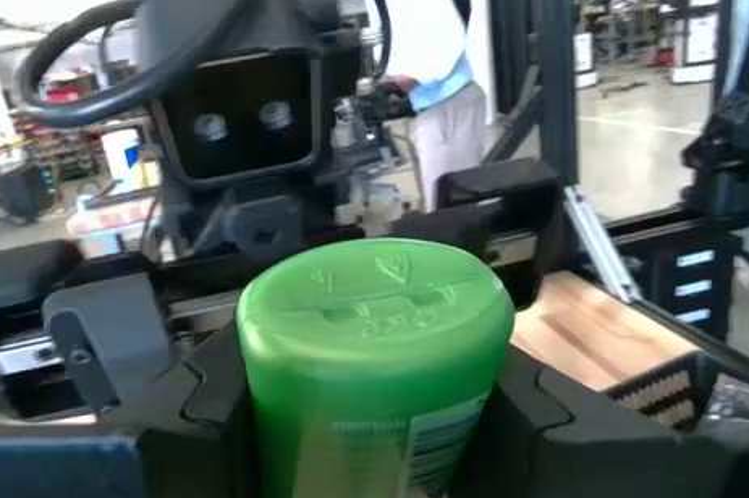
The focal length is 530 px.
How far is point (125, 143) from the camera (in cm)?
181.3
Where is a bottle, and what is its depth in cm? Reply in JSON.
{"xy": [374, 367], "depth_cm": 6.3}
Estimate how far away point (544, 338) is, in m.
0.56
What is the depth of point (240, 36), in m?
0.15
